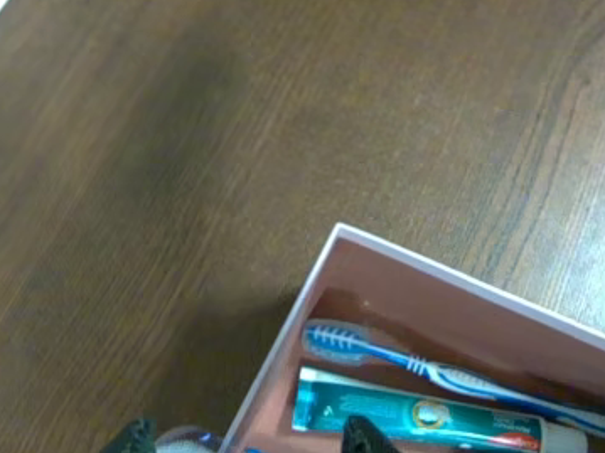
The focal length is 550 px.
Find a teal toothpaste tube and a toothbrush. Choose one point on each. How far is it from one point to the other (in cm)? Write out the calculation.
Teal toothpaste tube: pixel (417, 418), depth: about 28.9 cm
Toothbrush: pixel (336, 341), depth: about 30.4 cm
Gap in the image plane: about 5.6 cm
Depth gap = 30.4 - 28.9 = 1.5 cm
Straight-line distance = sqrt(gap in the image plane^2 + depth gap^2) = sqrt(5.6^2 + 1.5^2) = 5.8 cm
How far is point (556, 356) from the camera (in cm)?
25.9
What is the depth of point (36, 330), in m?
0.35
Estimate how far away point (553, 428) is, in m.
0.28
